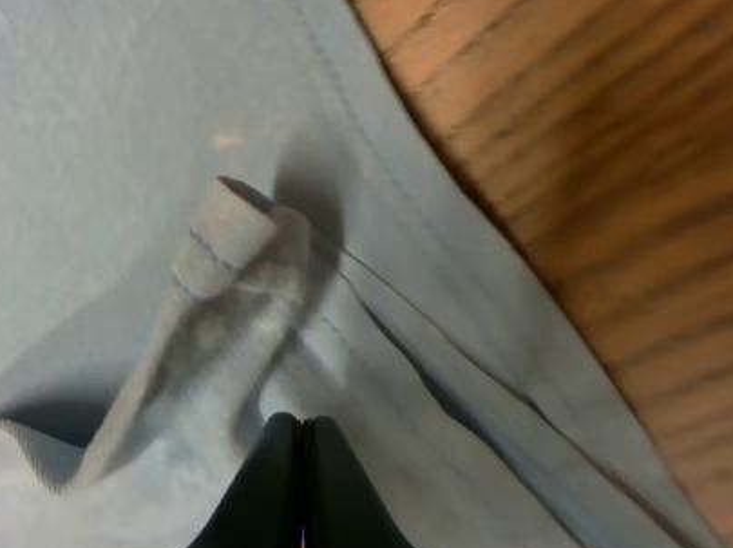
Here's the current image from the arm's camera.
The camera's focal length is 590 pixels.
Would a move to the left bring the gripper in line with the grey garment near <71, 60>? yes
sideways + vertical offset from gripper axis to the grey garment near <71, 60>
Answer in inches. 2.1 inches left, then 2.0 inches up
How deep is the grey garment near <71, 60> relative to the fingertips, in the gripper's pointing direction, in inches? 2.6 inches
